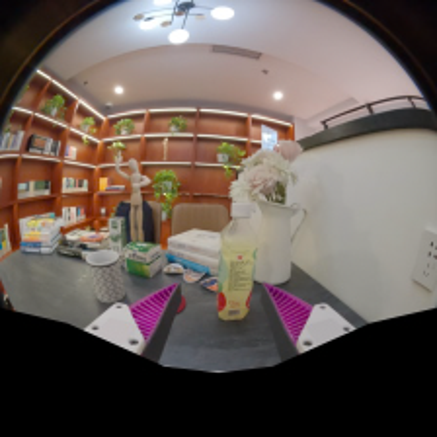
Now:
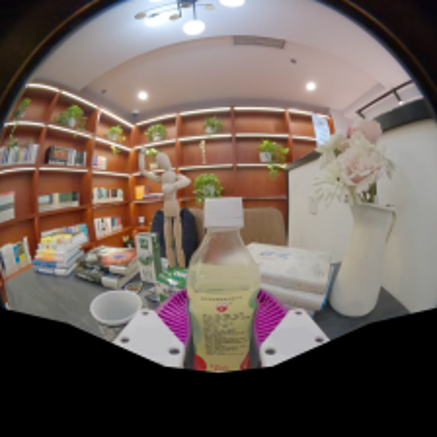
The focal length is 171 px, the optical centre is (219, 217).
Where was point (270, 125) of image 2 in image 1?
[231, 128]
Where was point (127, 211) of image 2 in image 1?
[91, 202]
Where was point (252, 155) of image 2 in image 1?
[210, 155]
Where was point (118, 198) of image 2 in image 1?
[83, 188]
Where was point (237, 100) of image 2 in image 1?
[203, 102]
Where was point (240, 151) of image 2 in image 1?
[200, 150]
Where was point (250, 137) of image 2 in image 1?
[211, 138]
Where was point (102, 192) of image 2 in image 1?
[70, 182]
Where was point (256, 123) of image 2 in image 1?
[218, 126]
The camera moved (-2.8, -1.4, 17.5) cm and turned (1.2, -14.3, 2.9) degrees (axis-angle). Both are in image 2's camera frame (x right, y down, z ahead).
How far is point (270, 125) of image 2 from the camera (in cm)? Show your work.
Match in image 1: (231, 128)
Lens distortion: too large to triangulate
Depth by eye ≈ 225.1 cm
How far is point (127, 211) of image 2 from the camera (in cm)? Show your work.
Match in image 1: (91, 202)
Lens distortion: too large to triangulate
Depth by eye ≈ 255.3 cm
